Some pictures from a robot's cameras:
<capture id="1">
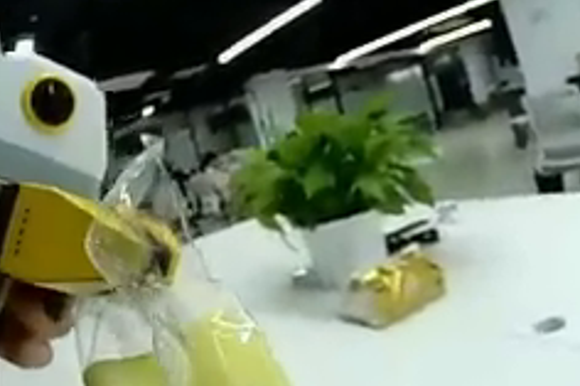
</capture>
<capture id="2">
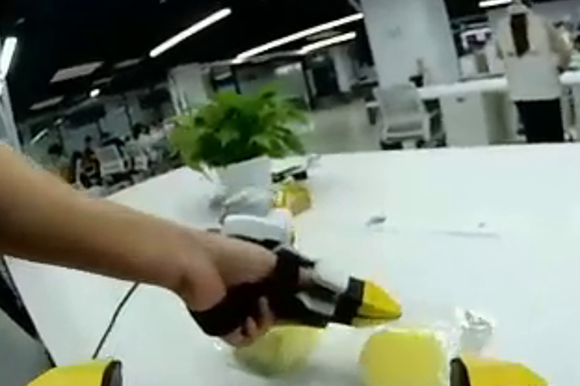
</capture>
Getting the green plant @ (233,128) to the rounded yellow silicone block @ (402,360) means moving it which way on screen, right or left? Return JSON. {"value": "right"}
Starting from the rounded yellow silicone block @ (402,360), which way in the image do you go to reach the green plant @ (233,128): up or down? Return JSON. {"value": "up"}
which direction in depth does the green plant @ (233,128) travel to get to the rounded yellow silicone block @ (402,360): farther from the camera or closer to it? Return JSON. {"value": "closer"}
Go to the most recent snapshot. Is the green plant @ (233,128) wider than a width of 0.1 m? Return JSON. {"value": true}
